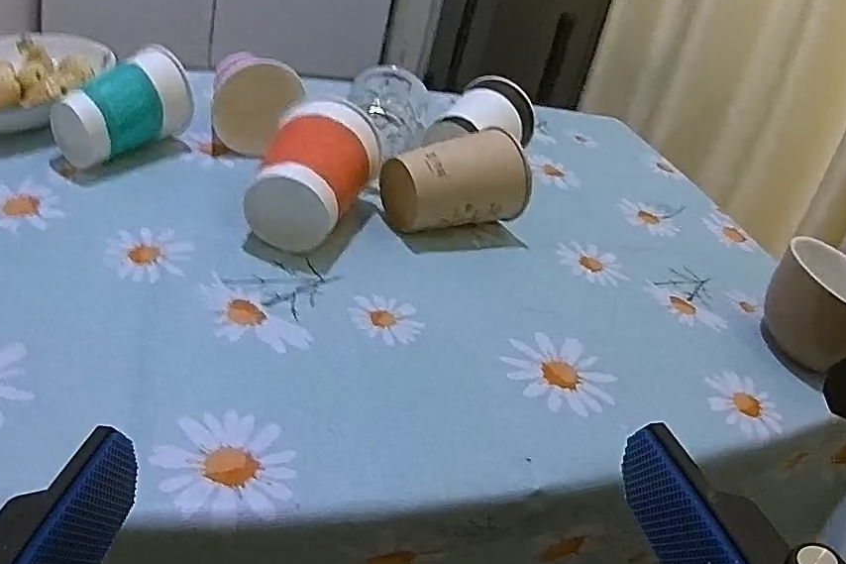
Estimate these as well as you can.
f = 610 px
If I put my fingers on the left side of the orange-banded cup at pixel 322,156, from the camera's view, are they between the orange-banded cup at pixel 322,156 and the beige mug at pixel 828,303?
A. yes B. no
-> B.
To move the beige mug at pixel 828,303 off the picture by the shortest route, should it be slid left or right?
A. right B. left
-> A.
